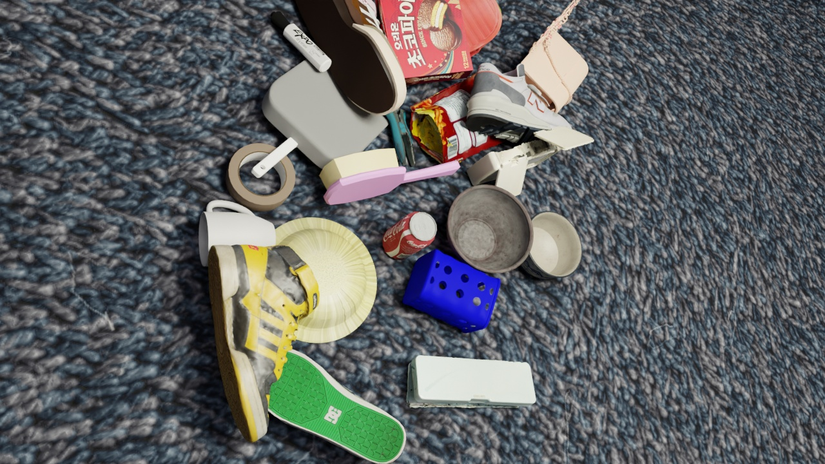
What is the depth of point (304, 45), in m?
0.916
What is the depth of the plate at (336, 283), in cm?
84.0
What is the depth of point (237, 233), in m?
0.765
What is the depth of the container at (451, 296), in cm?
89.5
